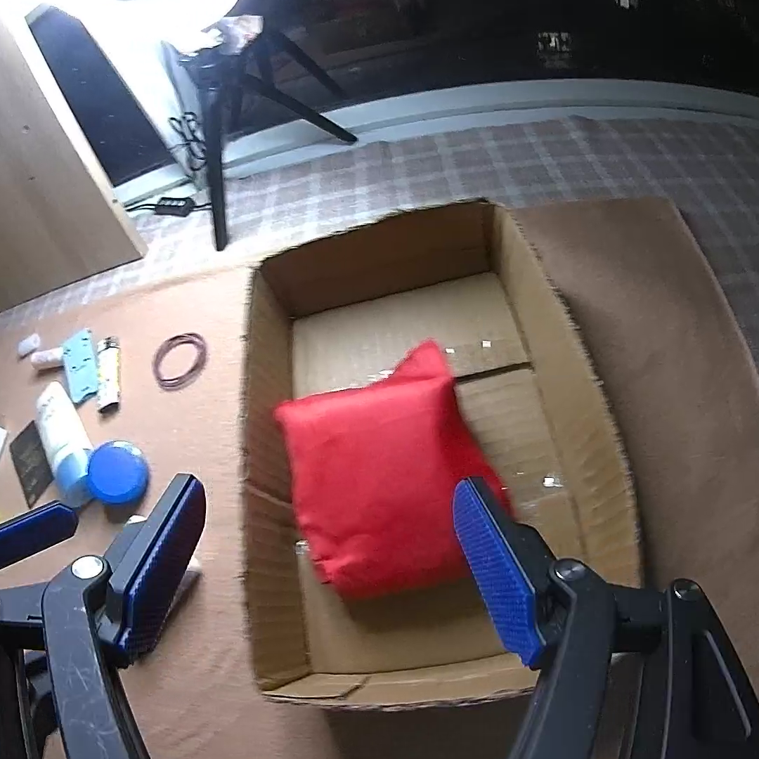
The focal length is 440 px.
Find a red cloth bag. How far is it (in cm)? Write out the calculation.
Position in the image: (381, 456)
Edges: (296, 521), (476, 444)
Apparent size = sqrt((476 - 296)**2 + (521 - 444)**2) = 196 px
Real size ~ 9.7 cm
Depth = focal length * real size / apparent size = 440 * 9.7 / 196 = 21.8 cm
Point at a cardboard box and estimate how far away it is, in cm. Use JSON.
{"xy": [339, 307], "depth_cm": 31.2}
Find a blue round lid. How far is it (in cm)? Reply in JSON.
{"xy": [116, 469], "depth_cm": 28.9}
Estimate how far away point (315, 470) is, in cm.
21.3
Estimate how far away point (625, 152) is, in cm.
31.3
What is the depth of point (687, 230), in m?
0.247
